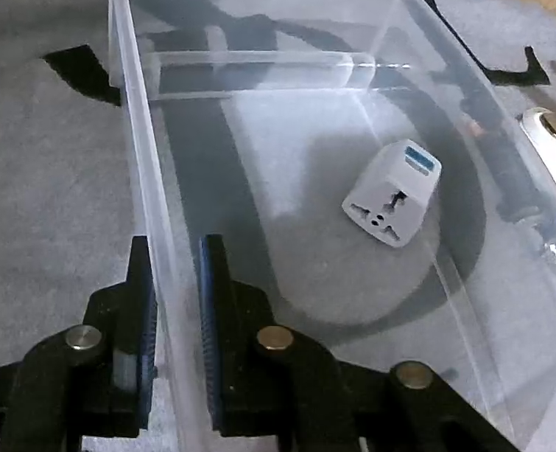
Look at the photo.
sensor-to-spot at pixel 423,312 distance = 20.3 cm
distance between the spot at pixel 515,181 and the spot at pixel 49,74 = 23.3 cm
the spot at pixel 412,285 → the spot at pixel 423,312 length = 1.4 cm
